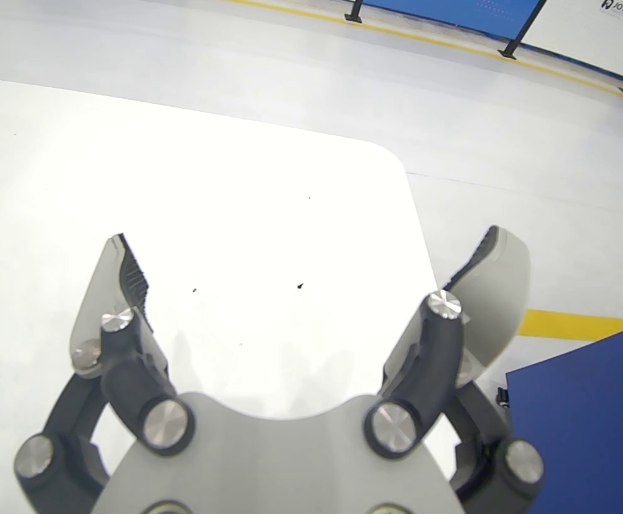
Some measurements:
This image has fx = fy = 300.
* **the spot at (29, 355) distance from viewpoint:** 0.20 metres
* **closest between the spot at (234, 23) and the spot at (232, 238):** the spot at (232, 238)
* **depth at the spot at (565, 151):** 1.81 metres
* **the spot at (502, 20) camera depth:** 2.25 metres
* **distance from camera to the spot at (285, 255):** 0.29 metres
